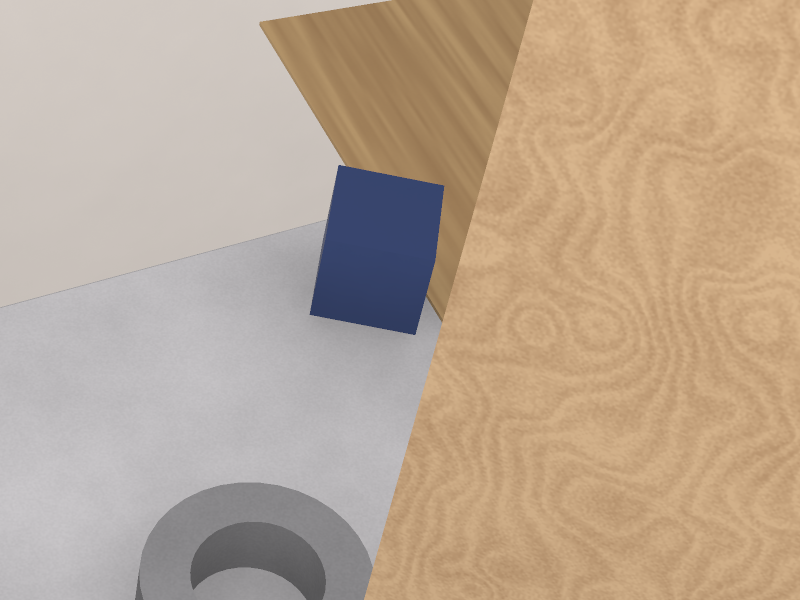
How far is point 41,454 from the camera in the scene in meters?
0.499

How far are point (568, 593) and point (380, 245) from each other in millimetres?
215

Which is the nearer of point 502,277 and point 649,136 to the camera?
point 649,136

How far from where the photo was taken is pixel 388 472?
515 mm

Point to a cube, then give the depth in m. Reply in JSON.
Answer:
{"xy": [378, 250], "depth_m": 0.526}

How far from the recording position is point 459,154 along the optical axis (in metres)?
0.602

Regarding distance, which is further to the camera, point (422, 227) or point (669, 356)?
point (422, 227)

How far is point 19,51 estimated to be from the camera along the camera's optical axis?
2.998 ft

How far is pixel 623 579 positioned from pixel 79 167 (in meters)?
0.711

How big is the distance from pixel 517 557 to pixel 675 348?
0.059 meters

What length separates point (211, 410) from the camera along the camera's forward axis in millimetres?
519

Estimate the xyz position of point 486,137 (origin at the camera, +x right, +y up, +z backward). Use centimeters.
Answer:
(2.7, 5.0, -61.0)

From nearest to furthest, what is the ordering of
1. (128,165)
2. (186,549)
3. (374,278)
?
(186,549) → (374,278) → (128,165)

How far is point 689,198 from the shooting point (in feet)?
0.856

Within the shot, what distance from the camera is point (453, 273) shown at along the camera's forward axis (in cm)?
56.7

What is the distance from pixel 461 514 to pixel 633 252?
68 millimetres

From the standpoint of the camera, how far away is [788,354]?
0.896 ft

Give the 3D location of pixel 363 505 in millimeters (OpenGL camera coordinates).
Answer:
(-9, -53, -506)
